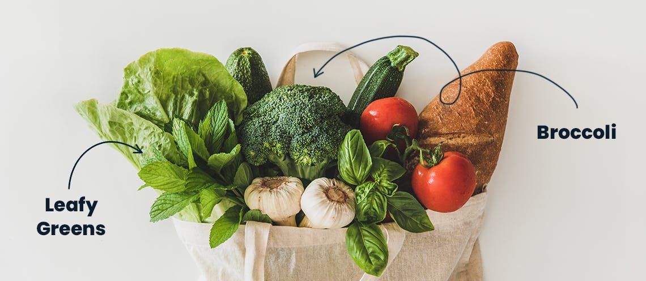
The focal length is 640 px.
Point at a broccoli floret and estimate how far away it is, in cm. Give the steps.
Position in the image: (295, 130)
Edge pixels: (241, 140), (349, 126)
Span in the image = √((349 − 241)² + (140 − 126)²) = 109 px
Actual span ≈ 12.2 cm
Depth = focal length × actual span ÷ span in the image = 640 × 12.2 ÷ 109 = 71.6 cm
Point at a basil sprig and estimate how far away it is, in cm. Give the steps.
Position in the image: (375, 201)
Edge pixels: (357, 130), (381, 275)
Span in the image = √((381 − 357)² + (275 − 130)²) = 147 px
Actual span ≈ 15.9 cm
Depth = focal length × actual span ÷ span in the image = 640 × 15.9 ÷ 147 = 69.2 cm
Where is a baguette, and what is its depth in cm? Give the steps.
Position in the image: (474, 113)
Edge pixels: (474, 193), (502, 42)
Span in the image = √((502 − 474)² + (193 − 42)²) = 154 px
Actual span ≈ 18.2 cm
Depth = focal length × actual span ÷ span in the image = 640 × 18.2 ÷ 154 = 75.6 cm
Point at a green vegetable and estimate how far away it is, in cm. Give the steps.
Position in the image: (179, 87)
Edge pixels: (123, 84), (243, 90)
Span in the image = √((243 − 123)² + (90 − 84)²) = 120 px
Actual span ≈ 14.2 cm
Depth = focal length × actual span ÷ span in the image = 640 × 14.2 ÷ 120 = 75.7 cm
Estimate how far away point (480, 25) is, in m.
0.82
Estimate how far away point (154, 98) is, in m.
0.75
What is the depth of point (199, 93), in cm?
75.8
